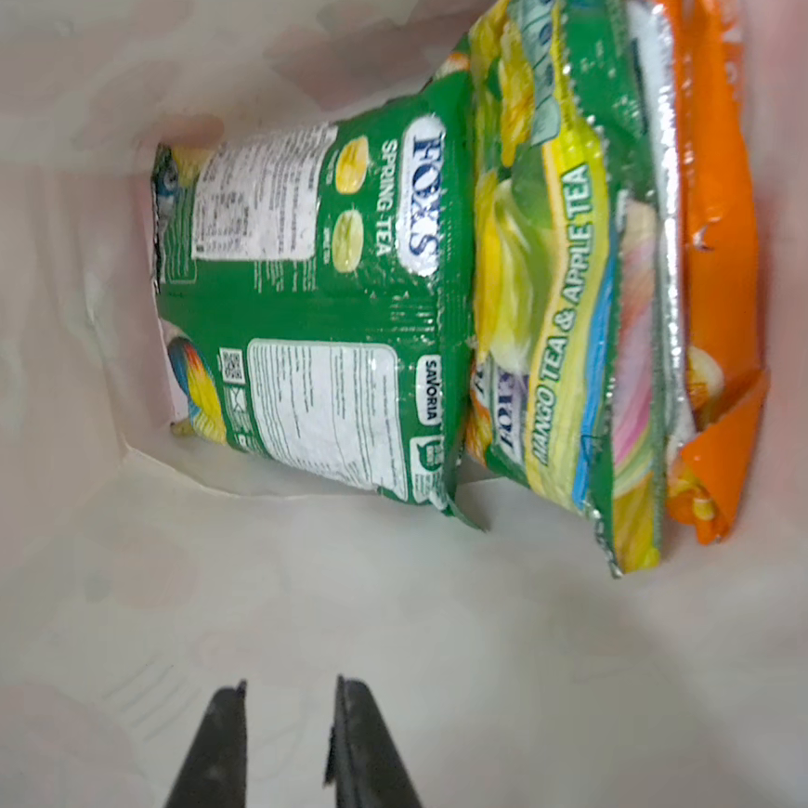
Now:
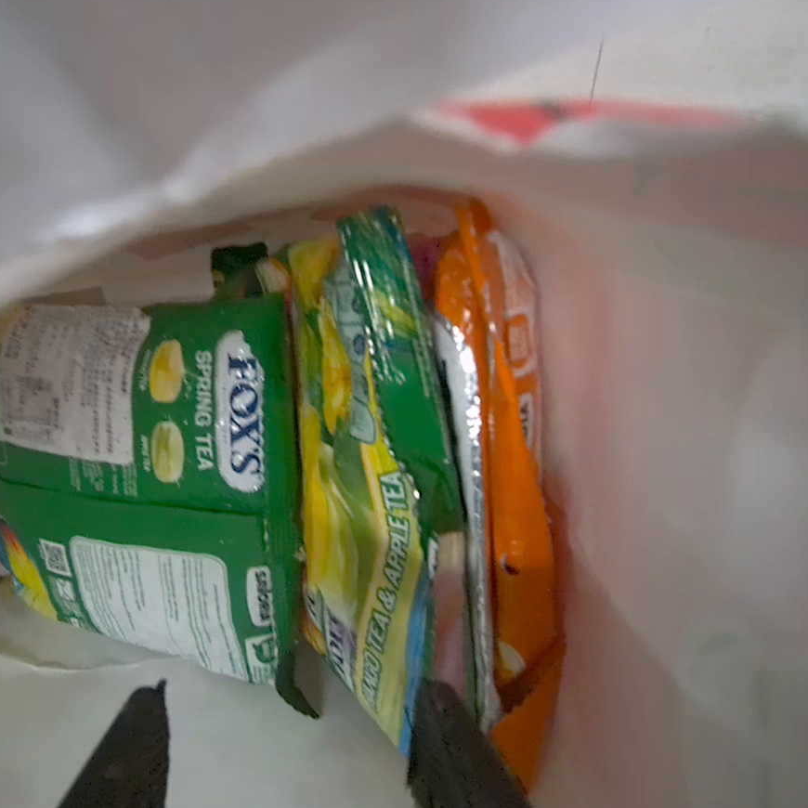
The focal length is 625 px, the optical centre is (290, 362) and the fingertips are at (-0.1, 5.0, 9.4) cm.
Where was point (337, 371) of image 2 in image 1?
[518, 105]
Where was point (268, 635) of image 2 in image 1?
[434, 437]
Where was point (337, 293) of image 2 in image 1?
out of view
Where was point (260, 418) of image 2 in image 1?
[440, 195]
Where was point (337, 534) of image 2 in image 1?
[511, 279]
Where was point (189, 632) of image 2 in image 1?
[354, 432]
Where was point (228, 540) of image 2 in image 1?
[400, 326]
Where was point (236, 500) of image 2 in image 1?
[411, 284]
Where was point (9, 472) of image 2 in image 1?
[198, 289]
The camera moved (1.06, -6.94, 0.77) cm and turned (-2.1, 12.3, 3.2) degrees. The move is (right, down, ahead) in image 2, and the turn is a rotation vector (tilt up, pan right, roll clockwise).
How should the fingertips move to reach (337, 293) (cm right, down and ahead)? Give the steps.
Same point in image 1: out of view, so can't triangulate
Depth by eye ≈ 16.0 cm
Right of the camera = (x - centre x) * depth / focal length = (337 - 290) * 16.0 / 625 = 1.2 cm
Down from the camera = (y - centre y) * depth / focal length = (293 - 362) * 16.0 / 625 = -1.8 cm
From the fingertips = (right, down, depth) - fingertips = (1.2, -1.8, 16.0) - (-0.1, 5.0, 9.4) = (1.3, -6.8, 6.6) cm
Between the fingers? no
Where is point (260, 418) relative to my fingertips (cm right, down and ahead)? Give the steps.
Same point in image 1: (440, 195)
Lens distortion: small
Without the rotation = (440, 195) rotated by (2.1, -12.3, -3.2) degrees = (294, 171)
Disparity in y = 171 - 418 = -247 px
Pixels from centre = 171 - 362 = -191 px
Depth = (focal length * move down - pixels from centre * move ahead) / disparity = (625 * (-6.94) - (-191) * 0.77) / (-247) = (-4337.5 - (-147.07)) / (-247) = -4190.43 / (-247) = 17.0 cm
Right of the camera = (x - centre x) * depth / focal length = (260 - 290) * 17.0 / 625 = -0.8 cm
Down from the camera = (y - centre y) * depth / focal length = (418 - 362) * 17.0 / 625 = 1.5 cm
From the fingertips = (right, down, depth) - fingertips = (-0.8, 1.5, 17.0) - (-0.1, 5.0, 9.4) = (-0.7, -3.5, 7.6) cm
Between the fingers? no
